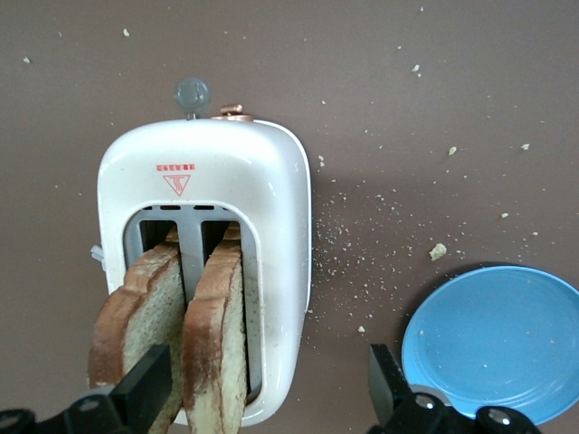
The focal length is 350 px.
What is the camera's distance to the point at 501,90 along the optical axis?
329 millimetres

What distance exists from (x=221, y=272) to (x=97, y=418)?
10.5 centimetres

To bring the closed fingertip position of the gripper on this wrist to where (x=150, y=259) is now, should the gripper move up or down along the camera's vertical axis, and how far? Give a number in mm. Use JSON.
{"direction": "up", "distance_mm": 38}

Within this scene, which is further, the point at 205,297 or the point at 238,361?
the point at 238,361

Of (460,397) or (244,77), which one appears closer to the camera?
(244,77)

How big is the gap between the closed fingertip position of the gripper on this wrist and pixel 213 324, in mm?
31

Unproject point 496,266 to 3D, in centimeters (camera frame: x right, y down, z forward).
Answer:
(20.5, 4.6, 35.0)

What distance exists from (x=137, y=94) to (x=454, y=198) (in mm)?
346

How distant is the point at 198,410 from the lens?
169mm

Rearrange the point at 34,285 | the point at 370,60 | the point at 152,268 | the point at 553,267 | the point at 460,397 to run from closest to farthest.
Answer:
1. the point at 152,268
2. the point at 370,60
3. the point at 553,267
4. the point at 460,397
5. the point at 34,285

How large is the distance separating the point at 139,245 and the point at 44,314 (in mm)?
318

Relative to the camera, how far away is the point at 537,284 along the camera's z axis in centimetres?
35.4

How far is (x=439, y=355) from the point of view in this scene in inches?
15.56

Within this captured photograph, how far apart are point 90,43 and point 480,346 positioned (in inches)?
20.79

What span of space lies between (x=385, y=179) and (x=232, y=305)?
225 millimetres

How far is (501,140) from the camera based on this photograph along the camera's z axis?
340mm

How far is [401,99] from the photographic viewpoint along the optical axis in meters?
0.340

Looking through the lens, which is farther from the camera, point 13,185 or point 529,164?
point 13,185

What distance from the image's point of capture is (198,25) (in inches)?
13.49

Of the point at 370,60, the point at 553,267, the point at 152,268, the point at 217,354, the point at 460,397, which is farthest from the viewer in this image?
the point at 460,397

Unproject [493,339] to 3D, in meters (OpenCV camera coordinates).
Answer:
(0.222, 0.131, 0.383)

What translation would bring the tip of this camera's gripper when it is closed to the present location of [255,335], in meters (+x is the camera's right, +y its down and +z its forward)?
(-0.015, 0.016, 0.074)

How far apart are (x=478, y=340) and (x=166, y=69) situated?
0.442 m

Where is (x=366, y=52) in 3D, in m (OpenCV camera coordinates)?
(0.071, -0.161, 0.334)

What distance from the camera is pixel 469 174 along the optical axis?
35.0cm

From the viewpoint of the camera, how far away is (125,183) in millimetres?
217

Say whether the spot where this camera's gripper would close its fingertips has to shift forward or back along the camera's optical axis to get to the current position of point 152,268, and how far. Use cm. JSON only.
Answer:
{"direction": "forward", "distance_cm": 4.1}
